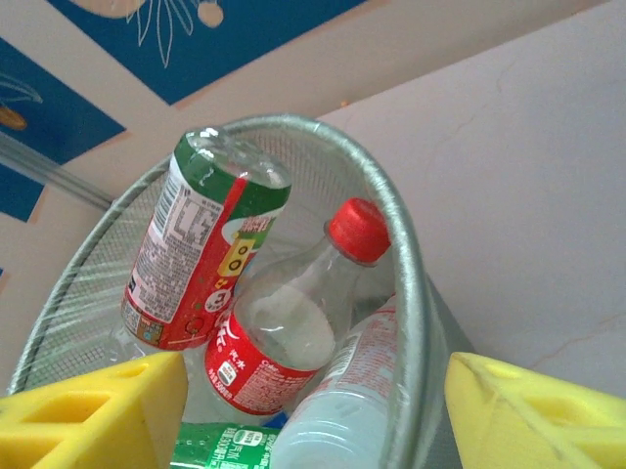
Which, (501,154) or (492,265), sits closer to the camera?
(492,265)

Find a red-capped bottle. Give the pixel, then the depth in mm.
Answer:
(293, 322), 186 mm

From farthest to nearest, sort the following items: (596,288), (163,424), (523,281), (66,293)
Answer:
(523,281)
(596,288)
(66,293)
(163,424)

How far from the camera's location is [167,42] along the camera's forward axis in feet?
1.871

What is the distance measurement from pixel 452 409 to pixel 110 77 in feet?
2.388

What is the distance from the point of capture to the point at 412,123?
528 millimetres

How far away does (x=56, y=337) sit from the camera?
25.4cm

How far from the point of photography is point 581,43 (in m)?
0.442

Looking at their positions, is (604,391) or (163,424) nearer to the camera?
(163,424)

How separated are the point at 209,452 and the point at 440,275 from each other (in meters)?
0.304

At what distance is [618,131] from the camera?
0.378 m

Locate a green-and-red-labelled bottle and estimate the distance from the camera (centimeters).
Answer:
[196,254], 18.9 centimeters

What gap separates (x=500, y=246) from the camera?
39.1cm

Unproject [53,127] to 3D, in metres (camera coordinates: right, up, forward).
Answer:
(-0.515, 0.214, 0.759)

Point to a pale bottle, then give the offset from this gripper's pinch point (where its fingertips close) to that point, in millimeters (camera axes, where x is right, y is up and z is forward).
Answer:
(342, 401), offset (11, -32, 56)

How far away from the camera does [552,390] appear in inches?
2.80

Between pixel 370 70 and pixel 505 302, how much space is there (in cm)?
39.1

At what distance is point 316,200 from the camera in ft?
0.810

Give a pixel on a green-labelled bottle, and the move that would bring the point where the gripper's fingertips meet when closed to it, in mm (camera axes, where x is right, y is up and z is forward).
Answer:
(220,452), offset (-44, -69, 84)

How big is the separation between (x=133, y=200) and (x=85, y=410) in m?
0.222

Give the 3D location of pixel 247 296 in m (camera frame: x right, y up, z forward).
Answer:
(-0.033, -0.033, 0.202)
